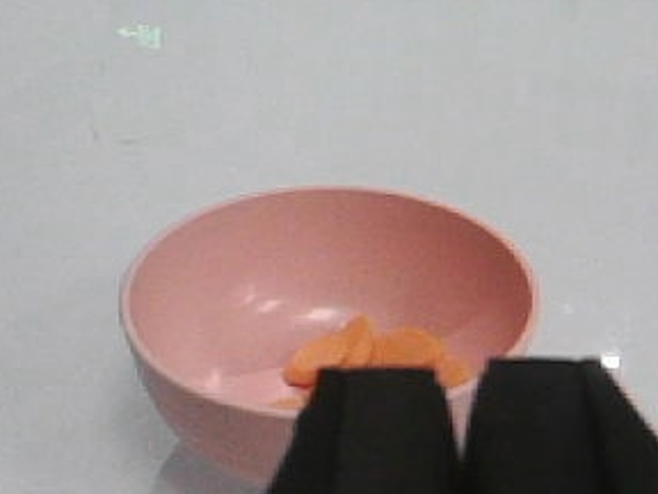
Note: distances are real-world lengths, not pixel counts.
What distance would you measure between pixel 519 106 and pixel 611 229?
145 millimetres

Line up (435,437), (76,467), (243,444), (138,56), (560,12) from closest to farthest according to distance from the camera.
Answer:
1. (435,437)
2. (243,444)
3. (76,467)
4. (138,56)
5. (560,12)

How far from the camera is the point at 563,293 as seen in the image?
476 millimetres

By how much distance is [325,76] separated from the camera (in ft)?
2.244

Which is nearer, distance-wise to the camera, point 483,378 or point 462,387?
point 483,378

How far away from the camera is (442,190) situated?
1.824 feet

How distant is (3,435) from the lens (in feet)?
1.330

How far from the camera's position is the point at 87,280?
19.20 inches

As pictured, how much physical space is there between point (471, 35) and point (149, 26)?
216 millimetres

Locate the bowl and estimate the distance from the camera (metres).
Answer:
(323, 321), 0.437 metres

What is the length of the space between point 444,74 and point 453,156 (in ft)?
0.385

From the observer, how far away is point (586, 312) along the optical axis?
1.521 ft

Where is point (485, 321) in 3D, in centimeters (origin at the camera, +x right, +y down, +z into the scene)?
(5.8, 2.7, 41.3)

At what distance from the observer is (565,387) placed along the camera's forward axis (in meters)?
0.115

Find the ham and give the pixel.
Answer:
[373,355]

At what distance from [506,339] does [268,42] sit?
39.0cm

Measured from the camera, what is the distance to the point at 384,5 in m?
0.798

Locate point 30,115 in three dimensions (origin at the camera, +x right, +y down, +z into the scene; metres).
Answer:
(-0.162, -0.073, 0.632)

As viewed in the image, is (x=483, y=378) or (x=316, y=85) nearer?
(x=483, y=378)
